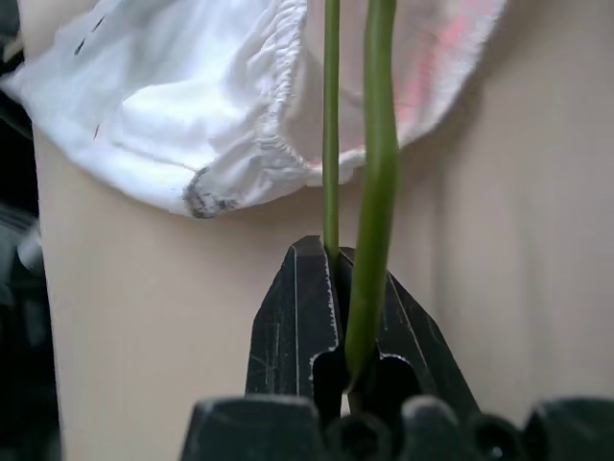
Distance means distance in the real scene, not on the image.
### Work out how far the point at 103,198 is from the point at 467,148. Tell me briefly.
Somewhere around 8.1 in.

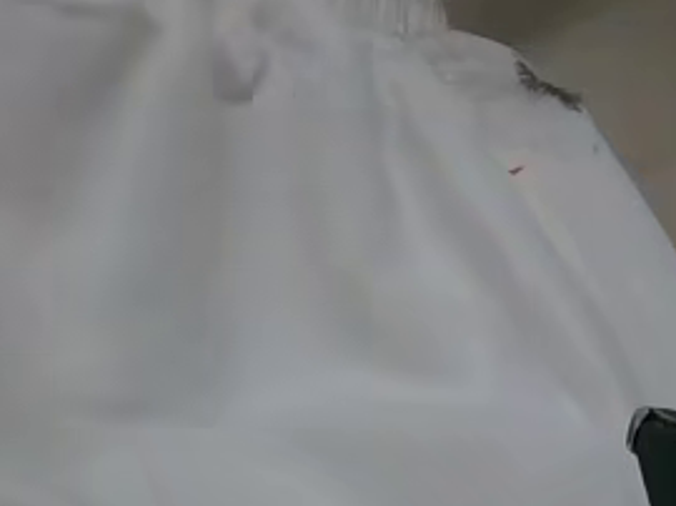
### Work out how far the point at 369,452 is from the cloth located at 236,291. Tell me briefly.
Somewhere around 2.0 in.

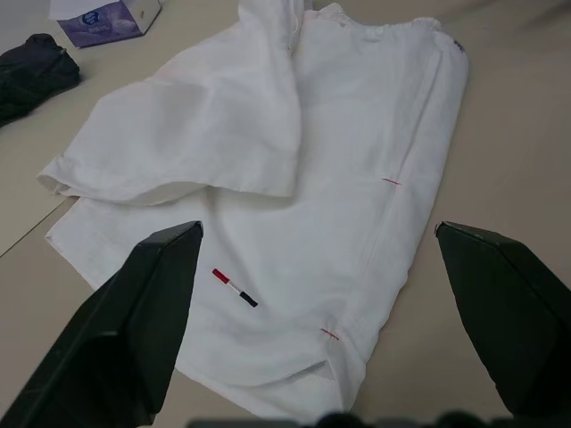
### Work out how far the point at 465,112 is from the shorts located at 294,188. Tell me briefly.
Somewhere around 5.2 in.

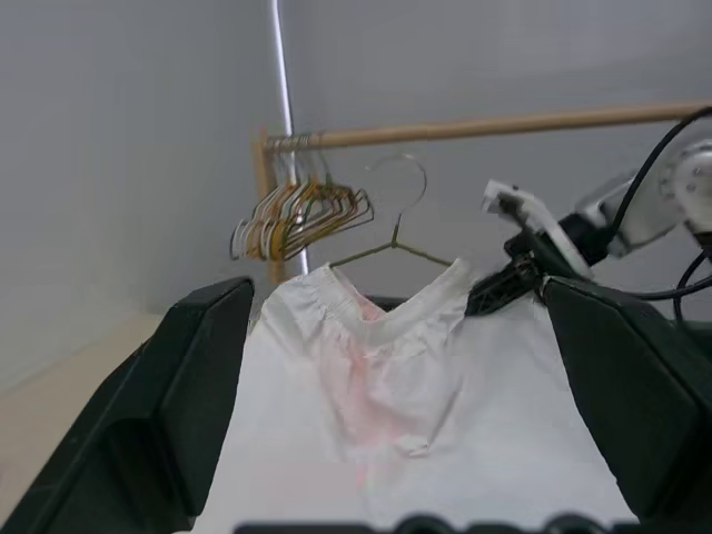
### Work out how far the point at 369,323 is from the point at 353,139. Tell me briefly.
Somewhere around 16.9 in.

